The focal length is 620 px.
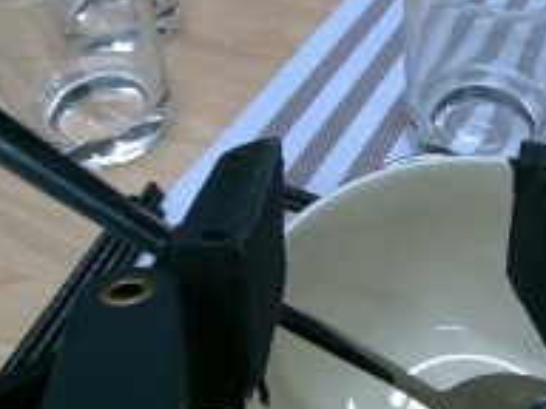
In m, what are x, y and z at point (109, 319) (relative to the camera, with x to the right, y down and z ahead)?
(-0.017, 0.012, 0.067)

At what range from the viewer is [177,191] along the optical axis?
258 millimetres

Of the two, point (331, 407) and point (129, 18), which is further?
point (129, 18)

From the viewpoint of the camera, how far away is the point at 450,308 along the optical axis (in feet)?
0.61

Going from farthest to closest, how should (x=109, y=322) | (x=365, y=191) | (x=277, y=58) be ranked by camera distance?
1. (x=277, y=58)
2. (x=365, y=191)
3. (x=109, y=322)

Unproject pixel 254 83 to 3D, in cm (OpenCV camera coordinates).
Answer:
(-0.8, -5.8, 29.7)

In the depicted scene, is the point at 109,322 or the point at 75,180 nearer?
the point at 109,322

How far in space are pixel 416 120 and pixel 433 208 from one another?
8.4cm

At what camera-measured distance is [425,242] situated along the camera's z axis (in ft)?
0.57

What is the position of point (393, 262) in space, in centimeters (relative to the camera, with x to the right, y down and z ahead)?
(3.6, 1.7, 17.9)

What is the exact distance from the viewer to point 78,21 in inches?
8.58

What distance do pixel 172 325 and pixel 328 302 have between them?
10.9 cm

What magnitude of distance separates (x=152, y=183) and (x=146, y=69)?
46mm

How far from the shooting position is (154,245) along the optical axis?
130mm

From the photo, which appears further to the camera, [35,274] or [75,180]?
[35,274]

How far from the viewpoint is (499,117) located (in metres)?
0.21

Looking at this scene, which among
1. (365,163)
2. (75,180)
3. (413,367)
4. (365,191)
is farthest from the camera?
(365,163)

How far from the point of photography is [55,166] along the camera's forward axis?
12.7 centimetres

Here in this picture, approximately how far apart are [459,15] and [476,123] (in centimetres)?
4.7

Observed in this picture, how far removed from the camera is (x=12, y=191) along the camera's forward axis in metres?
0.27

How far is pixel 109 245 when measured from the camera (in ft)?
0.79

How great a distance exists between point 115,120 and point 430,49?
0.13 metres

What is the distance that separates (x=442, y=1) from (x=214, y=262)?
0.14 meters
